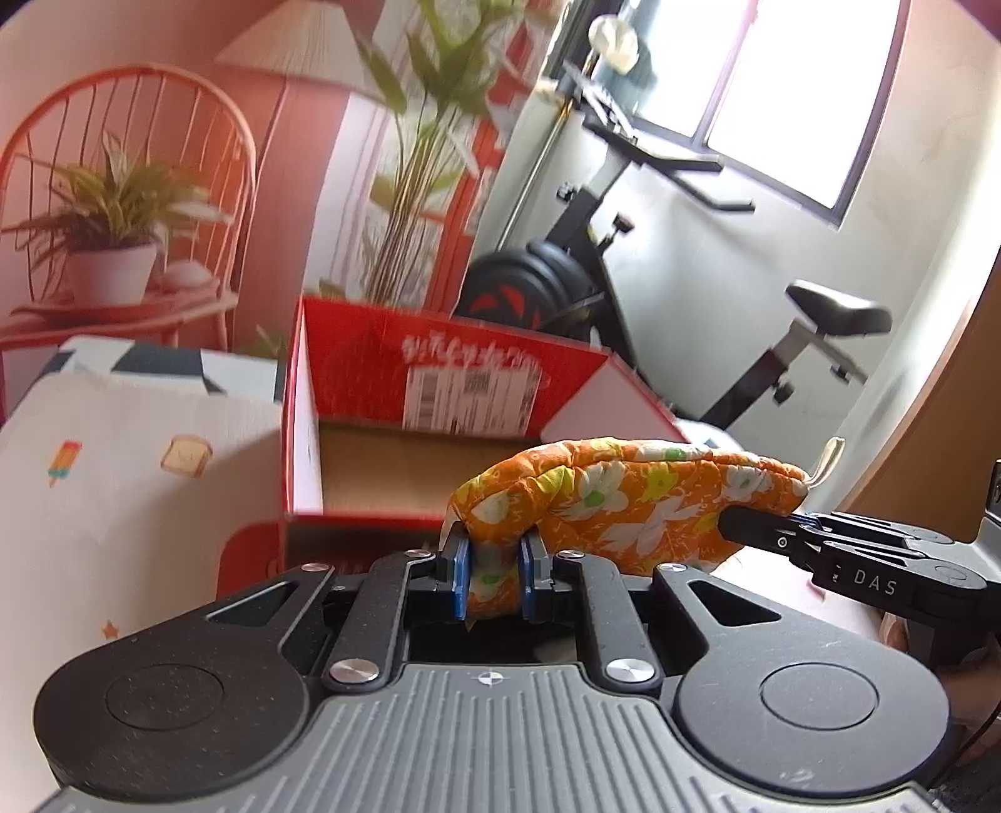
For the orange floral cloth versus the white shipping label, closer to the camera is the orange floral cloth.
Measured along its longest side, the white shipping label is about 129 mm.
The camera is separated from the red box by 423 mm.
